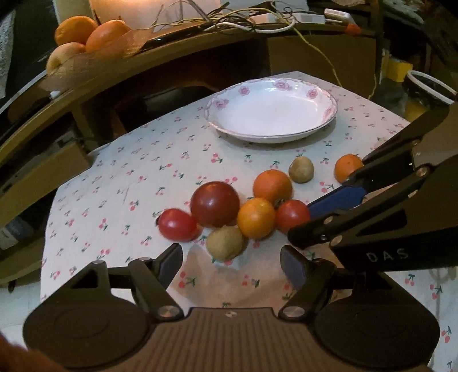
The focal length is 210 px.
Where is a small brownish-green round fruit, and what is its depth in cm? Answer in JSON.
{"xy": [301, 169], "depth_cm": 19.5}
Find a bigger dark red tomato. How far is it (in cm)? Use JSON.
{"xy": [215, 203], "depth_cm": 16.5}
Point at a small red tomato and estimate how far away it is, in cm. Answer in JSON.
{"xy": [293, 213], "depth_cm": 15.5}
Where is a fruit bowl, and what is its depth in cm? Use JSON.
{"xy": [269, 110], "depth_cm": 29.6}
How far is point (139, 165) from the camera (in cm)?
27.7
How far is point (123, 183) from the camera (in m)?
0.26
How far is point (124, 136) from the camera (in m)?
0.34
